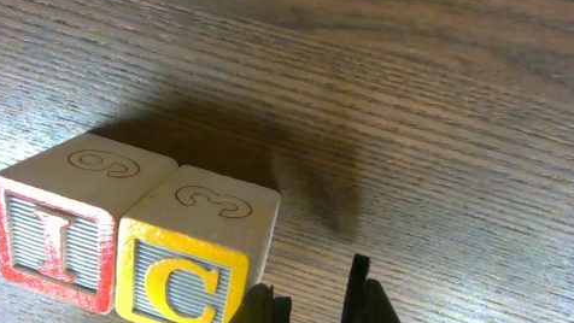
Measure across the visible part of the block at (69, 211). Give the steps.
True size ~ 4.1 cm
Opposite edges: (40, 290), (97, 136)
Size in the image = sqrt((97 - 40)**2 + (290 - 136)**2) = 164 px
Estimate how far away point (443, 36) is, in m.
0.084
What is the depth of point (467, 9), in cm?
8.2
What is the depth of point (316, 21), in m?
0.088
